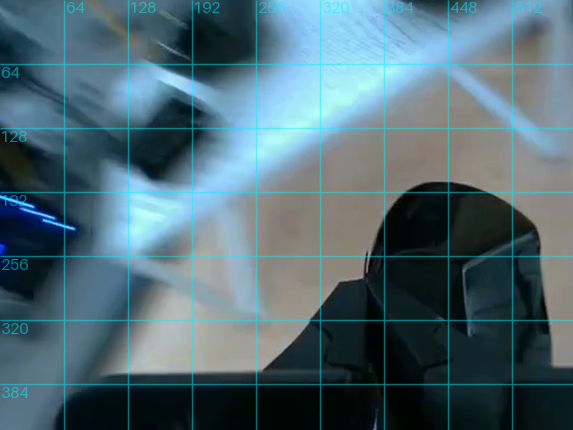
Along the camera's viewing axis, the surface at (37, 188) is 2.76m out.
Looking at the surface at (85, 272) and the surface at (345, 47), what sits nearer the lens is the surface at (345, 47).
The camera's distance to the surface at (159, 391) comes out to 0.04m.
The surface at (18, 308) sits 2.16m from the camera.
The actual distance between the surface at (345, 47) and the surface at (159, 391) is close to 0.25m.
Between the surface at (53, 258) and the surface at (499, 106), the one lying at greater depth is the surface at (53, 258).
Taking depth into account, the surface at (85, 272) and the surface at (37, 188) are 1.08m apart.
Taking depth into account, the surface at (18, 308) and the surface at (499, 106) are 2.49m apart.
